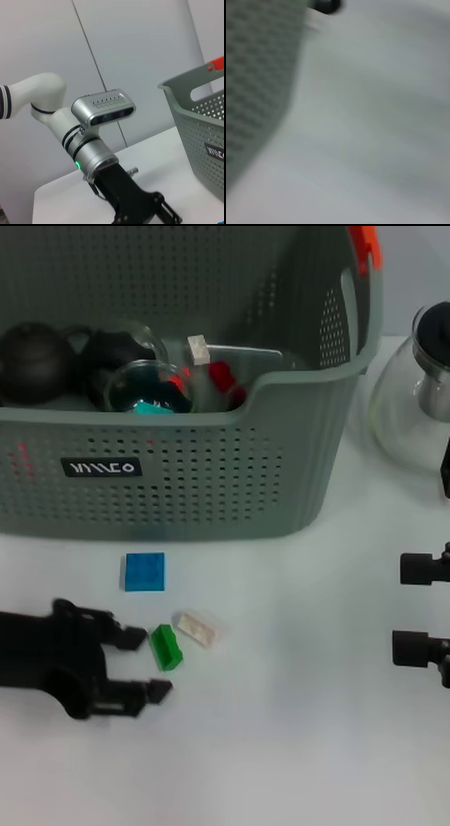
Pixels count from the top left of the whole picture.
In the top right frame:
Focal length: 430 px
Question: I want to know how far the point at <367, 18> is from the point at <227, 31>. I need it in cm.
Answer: 30.4 cm

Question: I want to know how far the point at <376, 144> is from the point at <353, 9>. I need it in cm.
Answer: 21.0 cm

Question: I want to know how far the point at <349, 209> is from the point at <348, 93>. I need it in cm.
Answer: 11.4 cm

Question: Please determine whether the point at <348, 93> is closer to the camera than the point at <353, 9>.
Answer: yes

